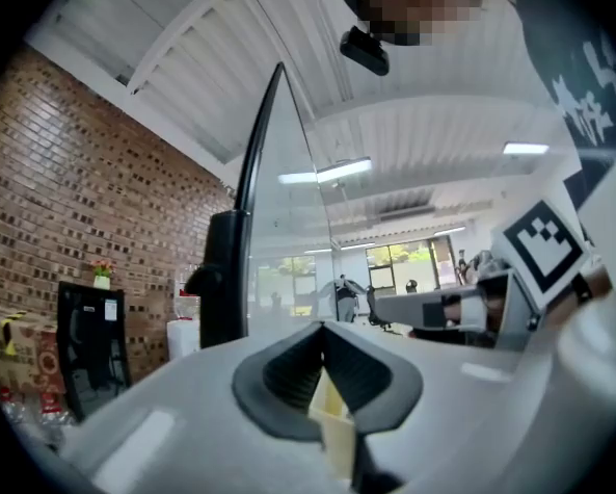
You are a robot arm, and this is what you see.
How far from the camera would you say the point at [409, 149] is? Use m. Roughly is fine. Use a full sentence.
Looking through the camera, the point at [409, 149] is about 1.57 m away.
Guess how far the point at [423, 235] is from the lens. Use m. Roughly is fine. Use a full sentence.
In this image, the depth of the point at [423, 235] is roughly 3.77 m.
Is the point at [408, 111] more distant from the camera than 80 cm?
Yes.
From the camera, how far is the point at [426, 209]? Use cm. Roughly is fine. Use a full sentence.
The point at [426, 209] sits 253 cm from the camera.
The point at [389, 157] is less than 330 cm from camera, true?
Yes.
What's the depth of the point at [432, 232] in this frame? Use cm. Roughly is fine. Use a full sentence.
The range from the camera to the point at [432, 232] is 368 cm.
